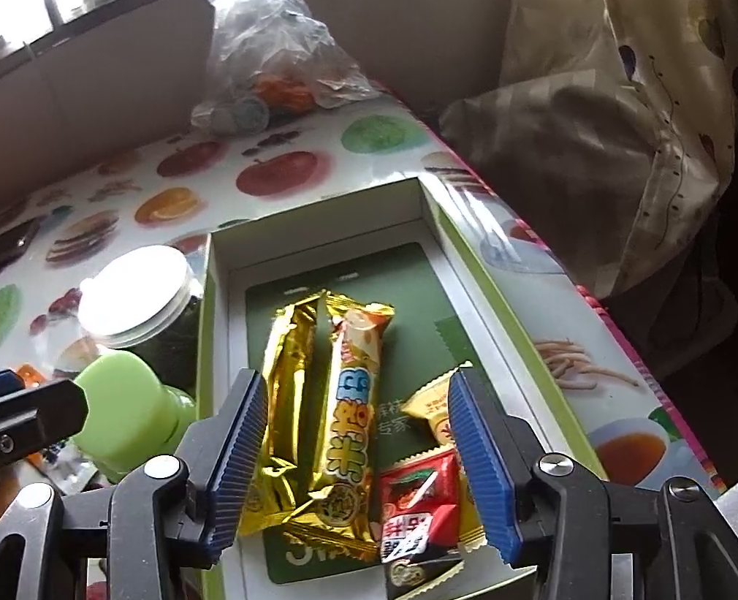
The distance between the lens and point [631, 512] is 6.9 centimetres.
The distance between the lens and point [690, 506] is 6.1 centimetres.
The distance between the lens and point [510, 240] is 28.3 centimetres.
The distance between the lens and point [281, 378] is 20.5 centimetres.
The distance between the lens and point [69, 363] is 26.8 centimetres.
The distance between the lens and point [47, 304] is 32.5 centimetres.
